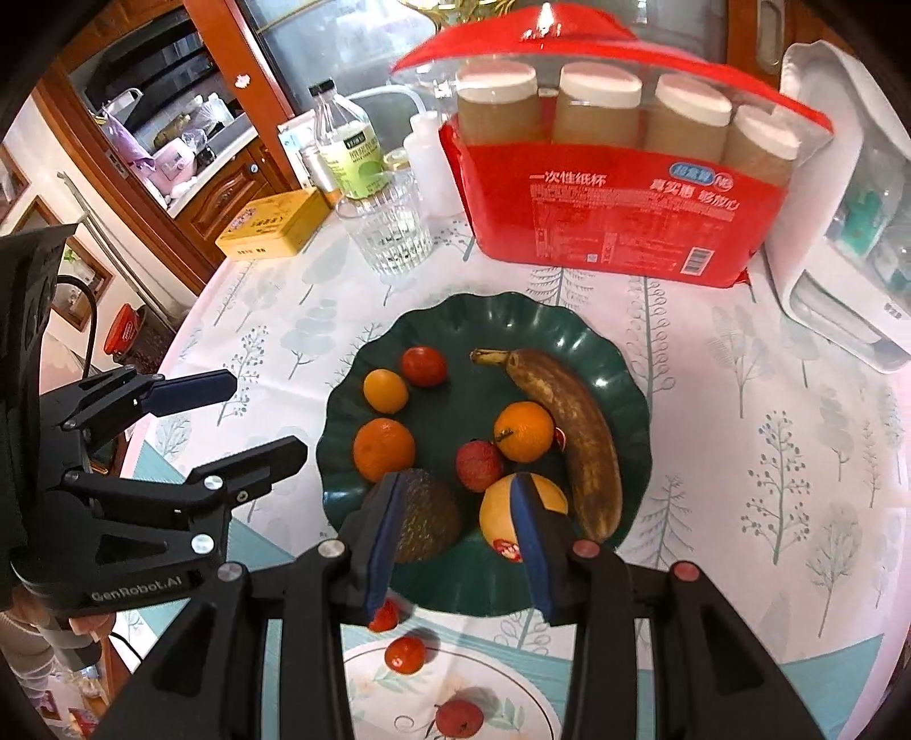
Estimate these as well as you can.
With the green plate located at column 590, row 355 as the reference, the tomato located at column 423, row 366 lies to the left in the picture.
The small yellow citrus located at column 386, row 389 is placed, relative to the green plate located at column 590, row 355, to the left in this shot.
Since the small yellow citrus located at column 386, row 389 won't move, the browned banana located at column 574, row 438 must go to the left in the image to meet it.
Relative to the green plate located at column 590, row 355, the lychee located at column 477, row 464 is, in the camera's directions, 3 inches to the left, 3 inches down and 1 inch back.
